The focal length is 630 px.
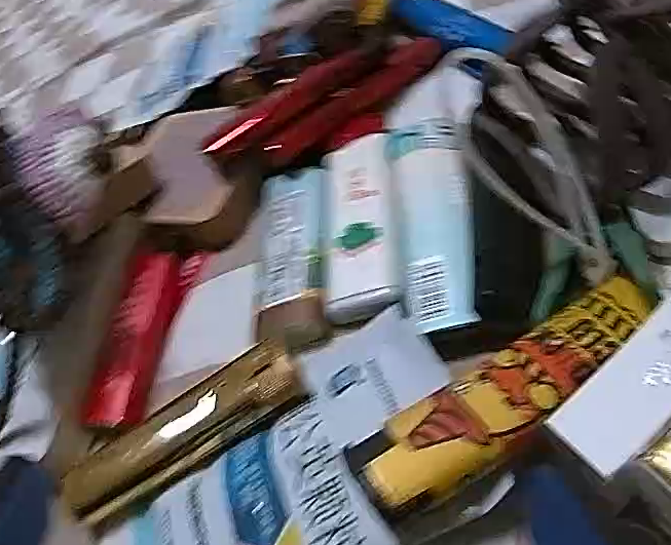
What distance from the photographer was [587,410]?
0.113m

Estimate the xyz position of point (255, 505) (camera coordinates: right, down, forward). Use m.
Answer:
(-0.018, 0.055, 0.142)

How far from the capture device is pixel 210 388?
0.170 m

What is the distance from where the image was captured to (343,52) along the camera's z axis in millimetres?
231

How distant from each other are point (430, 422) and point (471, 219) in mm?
67

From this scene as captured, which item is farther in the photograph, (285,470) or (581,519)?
(285,470)

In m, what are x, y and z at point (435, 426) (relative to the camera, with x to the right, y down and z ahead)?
(0.020, 0.030, 0.121)

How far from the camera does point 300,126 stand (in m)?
0.219

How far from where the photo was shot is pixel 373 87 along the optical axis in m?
0.225

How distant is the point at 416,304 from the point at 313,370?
0.112 ft

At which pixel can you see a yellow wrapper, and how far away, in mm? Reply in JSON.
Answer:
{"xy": [501, 394], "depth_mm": 123}

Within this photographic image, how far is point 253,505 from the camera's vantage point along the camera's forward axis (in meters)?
0.142

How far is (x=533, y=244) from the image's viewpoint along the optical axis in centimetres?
15.5

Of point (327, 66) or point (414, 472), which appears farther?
point (327, 66)

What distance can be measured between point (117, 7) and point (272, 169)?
334mm

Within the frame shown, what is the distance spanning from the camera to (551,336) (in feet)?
0.433

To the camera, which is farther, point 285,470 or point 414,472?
point 285,470

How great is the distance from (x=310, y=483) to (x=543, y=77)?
0.377 ft
